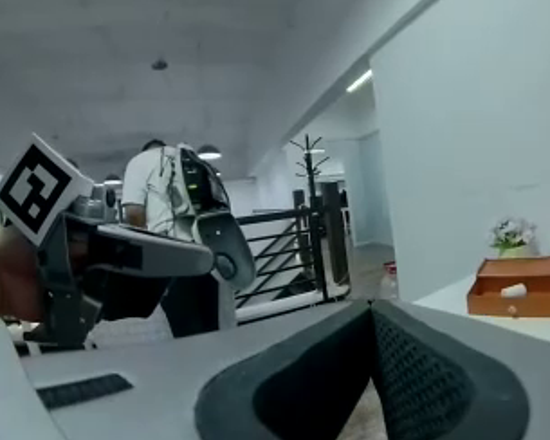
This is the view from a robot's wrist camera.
distance camera the orange box at (516,285)
Use metres.
Answer:
around 0.554 m
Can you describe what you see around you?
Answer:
I'm in an indoor space with pale walls, and a person in a light top is standing in the background near a dark railing. Some robotic equipment with a black-and-white square marker is on the left, and my dark gripper fingers are in front. On the right, there are flowers and an orange-brown box on a white surface.
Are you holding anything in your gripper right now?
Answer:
No, I don't see anything held between my gripper fingers.
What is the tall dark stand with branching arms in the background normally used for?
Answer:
It looks like a coat stand, which is used for hanging coats, hats and bags.
